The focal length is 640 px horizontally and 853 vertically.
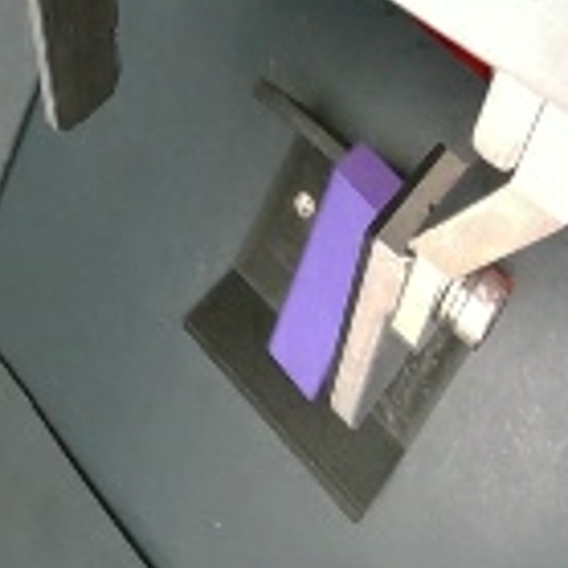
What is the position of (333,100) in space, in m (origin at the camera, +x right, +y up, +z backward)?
(0.024, 0.072, -0.351)

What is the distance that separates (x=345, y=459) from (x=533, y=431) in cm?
8.7

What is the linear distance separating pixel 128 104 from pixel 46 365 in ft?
0.48

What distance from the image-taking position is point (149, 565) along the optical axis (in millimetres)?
397

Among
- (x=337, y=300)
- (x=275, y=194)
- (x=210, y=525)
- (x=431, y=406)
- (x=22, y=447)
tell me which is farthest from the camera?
(x=22, y=447)

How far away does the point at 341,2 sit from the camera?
13.72 inches

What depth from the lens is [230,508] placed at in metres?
0.38

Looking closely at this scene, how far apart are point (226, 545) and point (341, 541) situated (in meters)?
0.07

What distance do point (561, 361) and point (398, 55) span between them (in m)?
0.14

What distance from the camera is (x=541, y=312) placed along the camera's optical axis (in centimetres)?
31.8

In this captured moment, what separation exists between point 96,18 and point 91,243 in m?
0.28

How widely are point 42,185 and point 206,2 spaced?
0.479 feet

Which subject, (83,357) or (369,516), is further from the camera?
(83,357)

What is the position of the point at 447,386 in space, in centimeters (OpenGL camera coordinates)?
(7.8, -3.8, -32.7)

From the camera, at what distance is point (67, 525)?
0.39m

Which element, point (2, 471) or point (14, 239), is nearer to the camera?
point (2, 471)

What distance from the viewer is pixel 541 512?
0.32 meters

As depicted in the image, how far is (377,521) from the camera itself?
34.5 cm

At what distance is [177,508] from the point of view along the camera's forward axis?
0.39 m

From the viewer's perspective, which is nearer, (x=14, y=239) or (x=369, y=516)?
(x=369, y=516)

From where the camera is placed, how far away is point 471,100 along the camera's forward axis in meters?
0.33

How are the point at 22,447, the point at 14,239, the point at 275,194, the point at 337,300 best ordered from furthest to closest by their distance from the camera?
1. the point at 14,239
2. the point at 22,447
3. the point at 275,194
4. the point at 337,300

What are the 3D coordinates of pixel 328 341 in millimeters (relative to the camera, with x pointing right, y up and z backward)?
(20, -20, -306)
